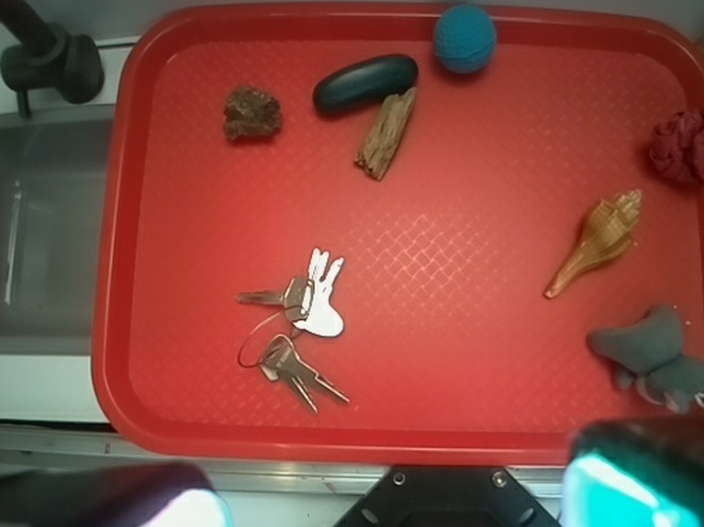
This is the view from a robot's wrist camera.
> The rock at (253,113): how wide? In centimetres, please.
3.8 centimetres.
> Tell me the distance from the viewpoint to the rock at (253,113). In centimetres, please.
30.1 centimetres.
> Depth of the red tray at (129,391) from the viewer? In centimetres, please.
29.9 centimetres.
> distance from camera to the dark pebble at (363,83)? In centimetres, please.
30.1 centimetres.
